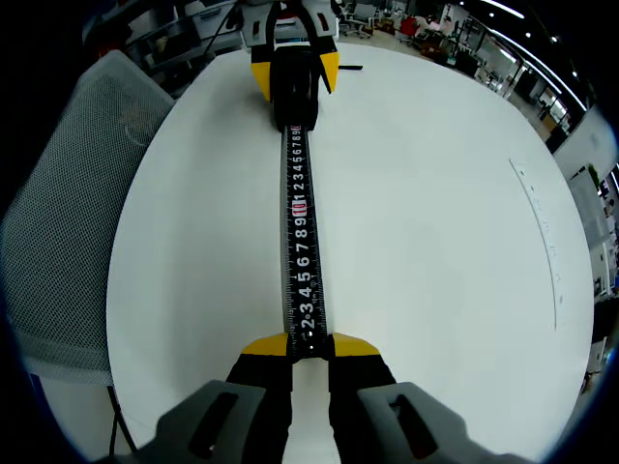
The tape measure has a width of 2.2 cm.
